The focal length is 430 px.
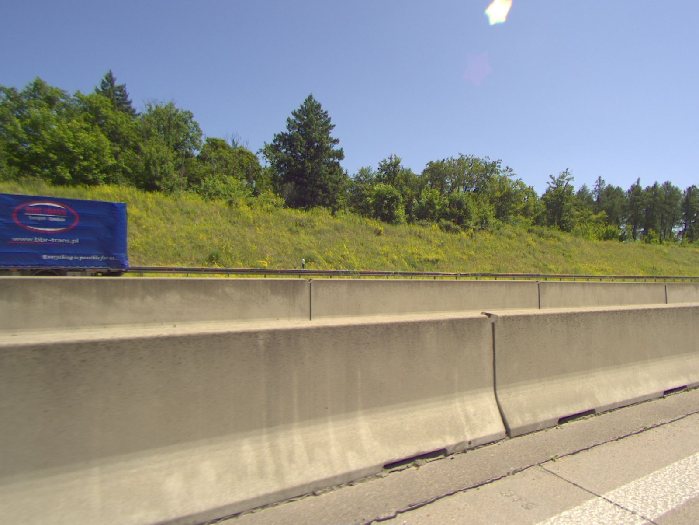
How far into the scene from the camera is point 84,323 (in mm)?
5724

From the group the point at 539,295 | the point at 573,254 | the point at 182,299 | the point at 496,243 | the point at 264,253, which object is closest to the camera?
the point at 182,299

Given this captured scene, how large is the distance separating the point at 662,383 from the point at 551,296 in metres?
5.58

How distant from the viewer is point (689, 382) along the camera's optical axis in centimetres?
536

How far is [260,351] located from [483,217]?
50.1 m

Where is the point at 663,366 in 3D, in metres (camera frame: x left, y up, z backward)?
(-3.95, -1.26, -5.26)

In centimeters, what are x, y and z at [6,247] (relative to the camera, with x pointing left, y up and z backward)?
(1028, 43, -1331)

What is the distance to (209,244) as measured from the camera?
91.2 ft

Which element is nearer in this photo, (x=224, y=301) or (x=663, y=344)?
(x=663, y=344)

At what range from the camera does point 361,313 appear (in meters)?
7.79

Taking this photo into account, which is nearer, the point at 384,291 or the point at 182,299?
the point at 182,299

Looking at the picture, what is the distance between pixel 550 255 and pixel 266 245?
106ft

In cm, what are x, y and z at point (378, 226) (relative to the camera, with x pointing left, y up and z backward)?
(-259, 309, -3818)

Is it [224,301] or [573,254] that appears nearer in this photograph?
[224,301]

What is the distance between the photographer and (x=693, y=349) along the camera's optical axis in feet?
18.9

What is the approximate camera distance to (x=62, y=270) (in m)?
14.1

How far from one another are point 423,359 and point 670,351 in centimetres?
413

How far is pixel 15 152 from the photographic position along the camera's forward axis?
2949 centimetres

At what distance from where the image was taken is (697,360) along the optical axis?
225 inches

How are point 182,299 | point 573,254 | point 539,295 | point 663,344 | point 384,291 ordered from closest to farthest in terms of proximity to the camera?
point 663,344 < point 182,299 < point 384,291 < point 539,295 < point 573,254

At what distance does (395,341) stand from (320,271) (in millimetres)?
21792

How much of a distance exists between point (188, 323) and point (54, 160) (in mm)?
29120

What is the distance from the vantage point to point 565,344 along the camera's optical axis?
14.2ft
